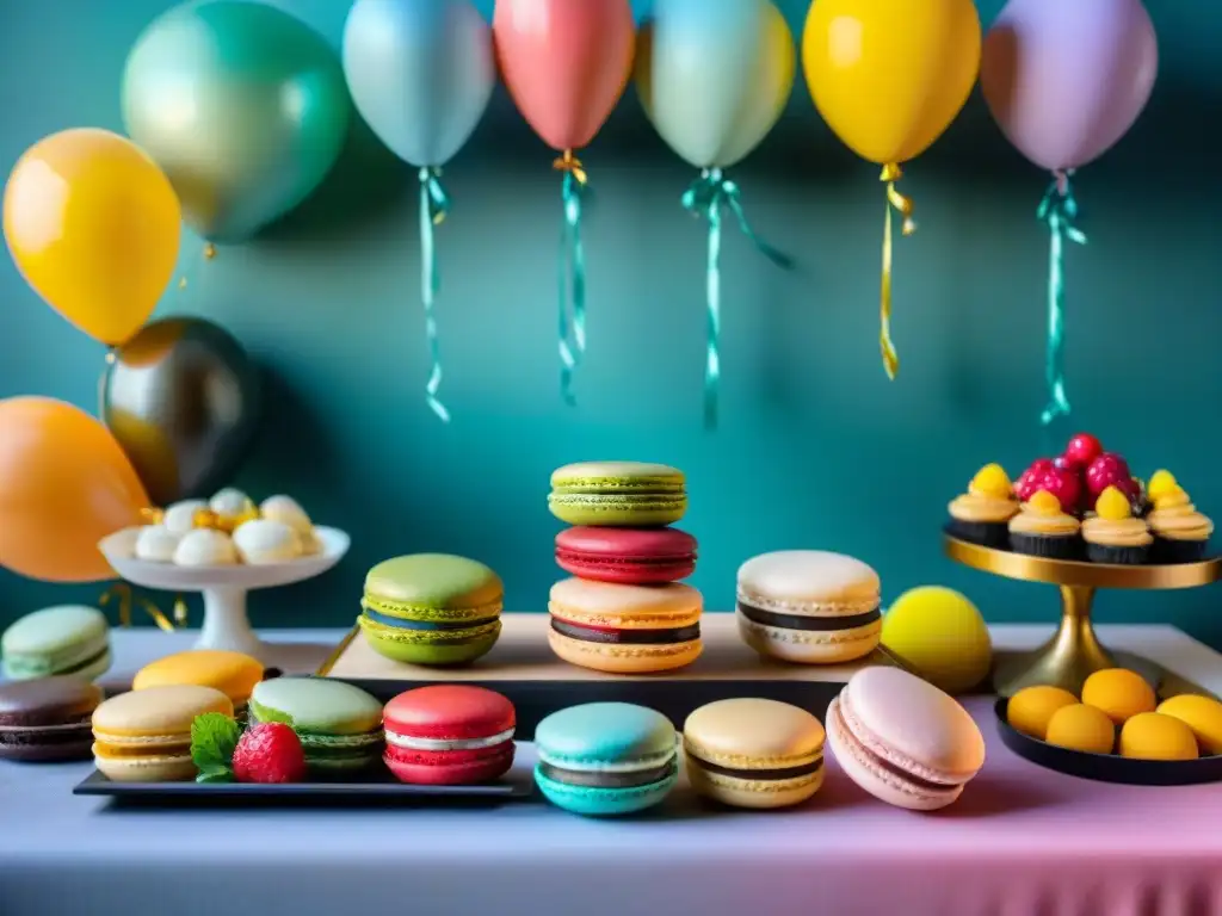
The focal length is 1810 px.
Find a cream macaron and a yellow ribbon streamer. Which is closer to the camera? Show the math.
Cream macaron: pixel (624, 625), depth ≈ 66.0 cm
Yellow ribbon streamer: pixel (886, 260), depth ≈ 82.1 cm
Depths: 66.0 < 82.1
Closer: cream macaron
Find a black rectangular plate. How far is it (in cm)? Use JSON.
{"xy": [303, 792], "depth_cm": 60.4}
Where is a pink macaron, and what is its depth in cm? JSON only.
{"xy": [903, 740], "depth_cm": 59.9}
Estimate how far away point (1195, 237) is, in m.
0.85
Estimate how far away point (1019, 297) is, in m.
0.85
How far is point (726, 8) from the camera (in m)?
0.75
